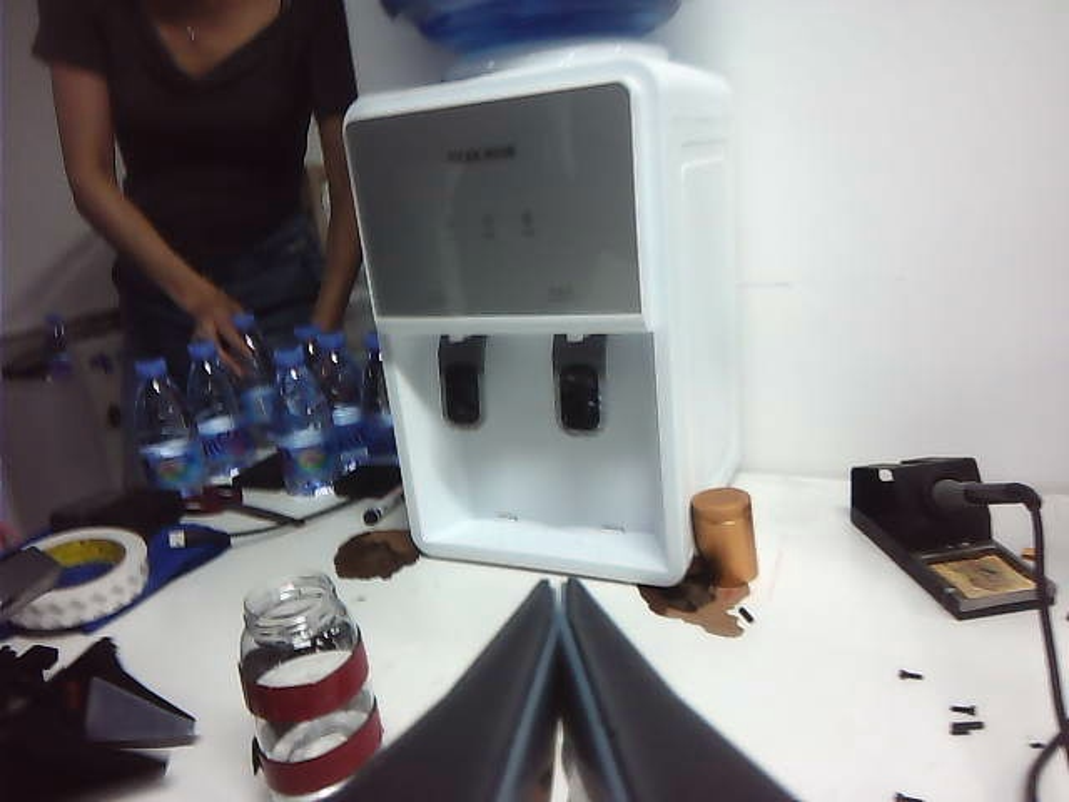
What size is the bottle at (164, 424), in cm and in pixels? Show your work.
Actual span ~ 15.2 cm
Edges: (150, 360), (180, 492)
Span in the image = sqrt((180 - 150)**2 + (492 - 360)**2) = 135 px
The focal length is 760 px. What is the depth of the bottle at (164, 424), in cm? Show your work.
Distance from the camera = focal length * actual span / span in the image = 760 * 15.2 / 135 = 85.6 cm
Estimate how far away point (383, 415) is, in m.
0.894
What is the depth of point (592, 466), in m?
0.639
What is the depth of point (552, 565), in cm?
64.1
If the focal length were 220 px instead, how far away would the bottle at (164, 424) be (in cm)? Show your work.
Distance from the camera = focal length * actual span / span in the image = 220 * 15.2 / 135 = 24.8 cm
